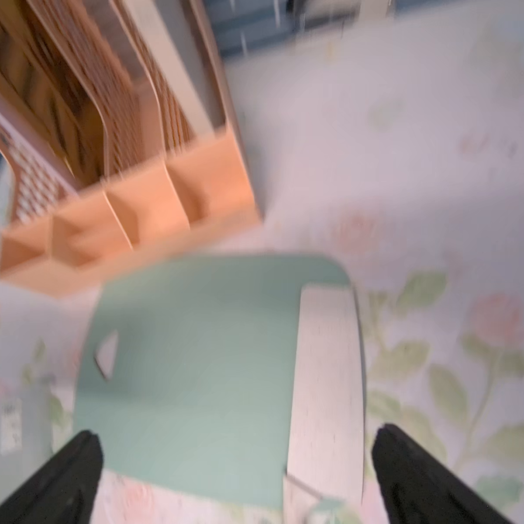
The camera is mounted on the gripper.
Still short of the mint-green cutting board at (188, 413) after the jaws advance 40 cm straight ahead? Reply YES or NO.
Answer:
NO
How far is the mint-green cutting board displaced sideways from the gripper fingers (centimetres)? Digits only. Use signs: + is right.
Answer:
-4.6
